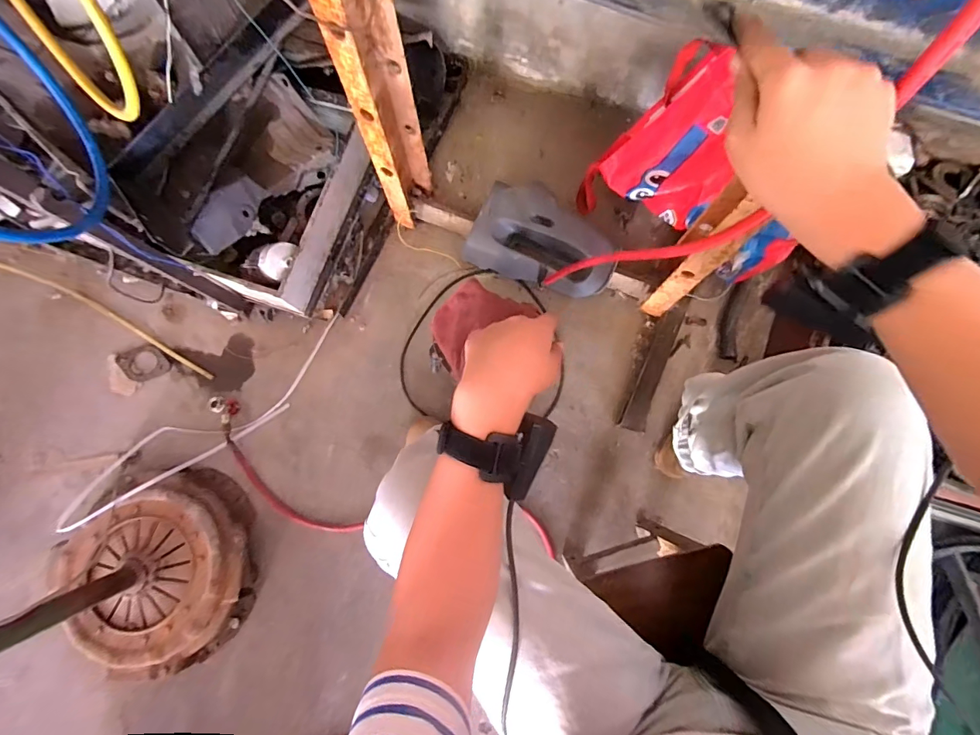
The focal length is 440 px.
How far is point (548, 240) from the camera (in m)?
0.86
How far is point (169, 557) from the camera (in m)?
0.78
